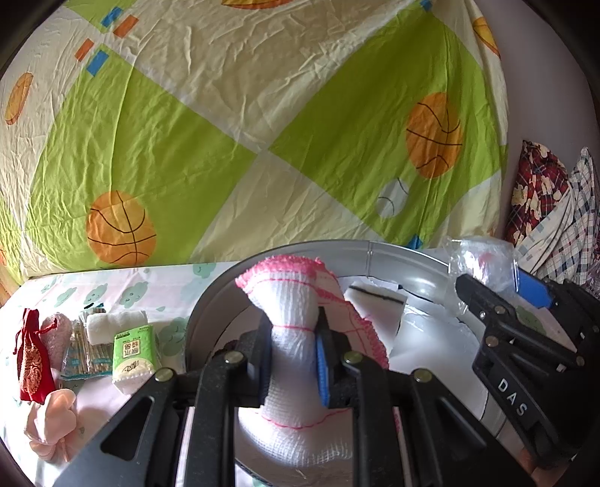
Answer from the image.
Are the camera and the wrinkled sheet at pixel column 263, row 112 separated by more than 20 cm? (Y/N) Y
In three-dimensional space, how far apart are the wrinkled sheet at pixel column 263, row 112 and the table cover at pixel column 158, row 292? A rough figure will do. approx. 29 cm
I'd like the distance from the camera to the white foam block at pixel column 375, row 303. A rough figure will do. approx. 18 cm
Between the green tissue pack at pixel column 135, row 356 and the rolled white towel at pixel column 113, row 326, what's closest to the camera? the green tissue pack
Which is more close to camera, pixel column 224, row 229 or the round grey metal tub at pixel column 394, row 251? the round grey metal tub at pixel column 394, row 251
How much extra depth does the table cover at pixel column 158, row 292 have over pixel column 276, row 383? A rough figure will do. approx. 22 cm
